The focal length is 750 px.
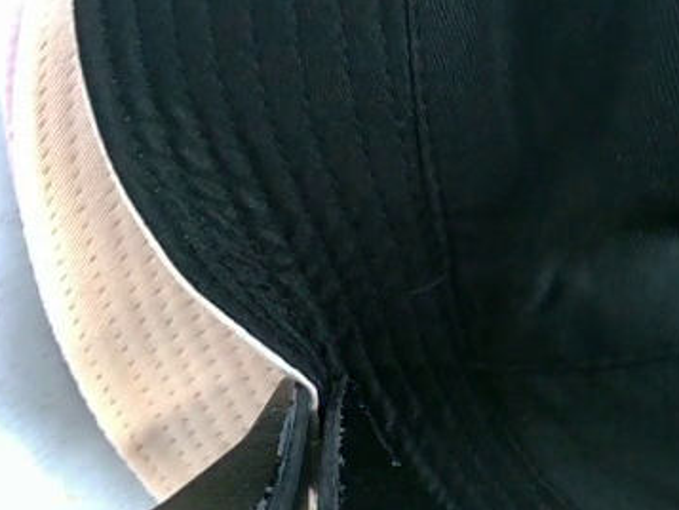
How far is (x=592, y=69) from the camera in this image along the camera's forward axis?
0.361ft

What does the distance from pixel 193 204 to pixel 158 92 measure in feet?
0.07

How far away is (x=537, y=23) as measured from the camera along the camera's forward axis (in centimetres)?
11.6

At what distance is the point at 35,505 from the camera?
22.0 centimetres

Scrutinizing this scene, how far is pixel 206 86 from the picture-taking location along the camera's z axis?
136mm

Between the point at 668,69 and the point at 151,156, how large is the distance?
0.286 ft

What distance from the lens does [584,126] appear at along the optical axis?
0.11m

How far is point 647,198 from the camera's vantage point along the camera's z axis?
0.360ft

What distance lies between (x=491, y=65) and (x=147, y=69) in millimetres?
62

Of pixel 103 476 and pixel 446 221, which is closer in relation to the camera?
pixel 446 221

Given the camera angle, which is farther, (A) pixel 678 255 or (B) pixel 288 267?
(B) pixel 288 267

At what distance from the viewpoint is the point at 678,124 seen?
104mm

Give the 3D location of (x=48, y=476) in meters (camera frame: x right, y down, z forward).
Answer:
(-0.089, 0.068, 0.225)

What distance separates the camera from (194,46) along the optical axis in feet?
0.45

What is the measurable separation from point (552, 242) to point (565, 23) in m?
0.03

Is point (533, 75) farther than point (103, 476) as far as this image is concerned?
No

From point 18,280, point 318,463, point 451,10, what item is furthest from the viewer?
point 18,280

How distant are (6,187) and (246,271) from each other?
141 mm

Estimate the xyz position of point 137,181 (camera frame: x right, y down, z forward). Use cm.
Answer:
(-3.6, -1.3, 13.7)

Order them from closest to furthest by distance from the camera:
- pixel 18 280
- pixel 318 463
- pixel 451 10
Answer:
1. pixel 318 463
2. pixel 451 10
3. pixel 18 280

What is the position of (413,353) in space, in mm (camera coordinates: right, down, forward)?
(13, 17, 130)

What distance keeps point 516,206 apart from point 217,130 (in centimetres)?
5.5

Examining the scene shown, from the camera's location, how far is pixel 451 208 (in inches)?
4.90
